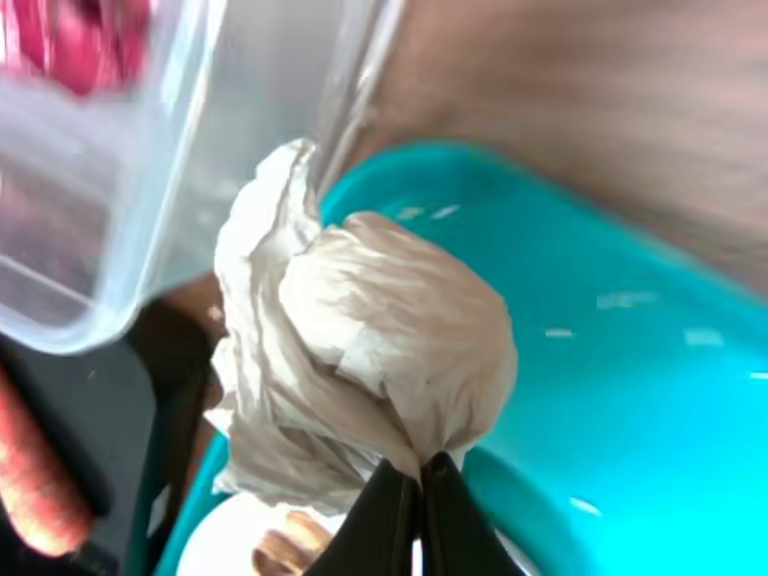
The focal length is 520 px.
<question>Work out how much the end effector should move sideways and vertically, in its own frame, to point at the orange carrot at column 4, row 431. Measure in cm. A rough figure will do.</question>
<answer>Left by 20 cm and down by 10 cm</answer>
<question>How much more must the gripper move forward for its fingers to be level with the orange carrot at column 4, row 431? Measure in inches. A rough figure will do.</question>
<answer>5 in</answer>
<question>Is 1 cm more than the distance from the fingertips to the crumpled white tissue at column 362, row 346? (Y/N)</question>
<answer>N</answer>
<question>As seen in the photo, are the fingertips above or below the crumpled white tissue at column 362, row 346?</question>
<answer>Below</answer>
